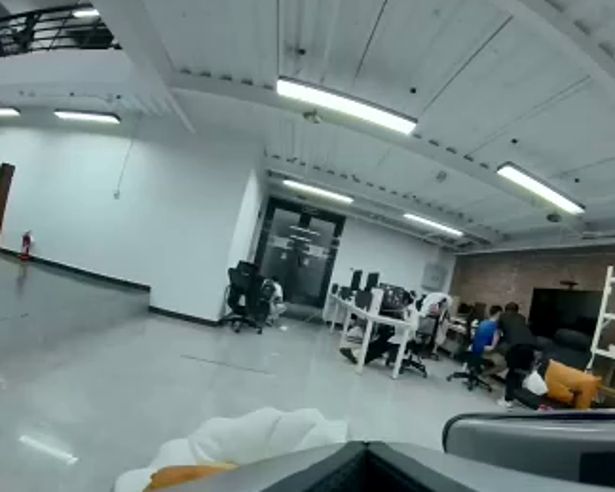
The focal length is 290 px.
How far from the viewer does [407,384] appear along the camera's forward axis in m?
2.977

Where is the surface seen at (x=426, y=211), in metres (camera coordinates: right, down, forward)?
(2.100, -0.669, 4.915)

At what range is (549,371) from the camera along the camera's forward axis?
188.9 cm

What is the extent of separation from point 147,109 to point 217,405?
4.225 m

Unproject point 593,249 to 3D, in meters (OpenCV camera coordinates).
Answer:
(4.044, -0.146, 2.934)

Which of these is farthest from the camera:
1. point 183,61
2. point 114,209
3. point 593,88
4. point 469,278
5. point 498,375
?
point 469,278

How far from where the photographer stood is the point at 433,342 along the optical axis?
3509mm

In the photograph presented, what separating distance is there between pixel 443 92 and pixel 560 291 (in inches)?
115.83

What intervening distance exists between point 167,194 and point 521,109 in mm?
4337

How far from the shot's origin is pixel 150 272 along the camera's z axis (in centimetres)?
397.4

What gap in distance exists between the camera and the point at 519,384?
2539 mm

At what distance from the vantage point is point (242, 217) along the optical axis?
4.373 metres

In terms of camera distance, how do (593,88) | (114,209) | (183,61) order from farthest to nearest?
(114,209), (183,61), (593,88)

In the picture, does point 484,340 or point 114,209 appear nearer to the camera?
point 484,340

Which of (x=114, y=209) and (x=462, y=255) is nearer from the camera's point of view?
(x=114, y=209)

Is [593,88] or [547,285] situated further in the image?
[547,285]

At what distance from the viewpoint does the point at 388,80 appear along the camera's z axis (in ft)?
7.843

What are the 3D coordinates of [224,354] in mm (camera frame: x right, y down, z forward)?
(-917, 1130, 2939)

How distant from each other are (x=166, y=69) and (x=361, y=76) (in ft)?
6.611

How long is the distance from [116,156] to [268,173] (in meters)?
2.566

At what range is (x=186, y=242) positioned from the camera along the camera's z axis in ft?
13.349

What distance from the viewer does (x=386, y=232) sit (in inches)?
212.81

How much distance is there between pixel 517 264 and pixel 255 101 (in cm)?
483.9
